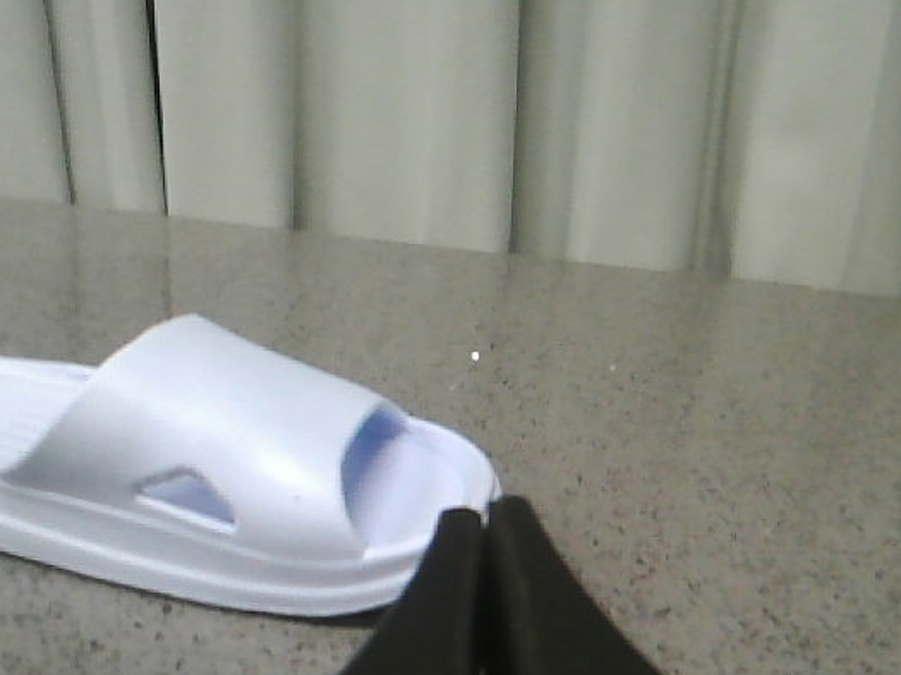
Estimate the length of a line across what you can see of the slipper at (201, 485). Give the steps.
Physical span ≈ 9.0 cm
Edges: (176, 594), (236, 335)
Span in the image = sqrt((236 - 176)^2 + (594 - 335)^2) = 266 px
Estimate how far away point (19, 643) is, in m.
0.232
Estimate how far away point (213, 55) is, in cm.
59.2
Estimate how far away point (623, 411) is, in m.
0.399
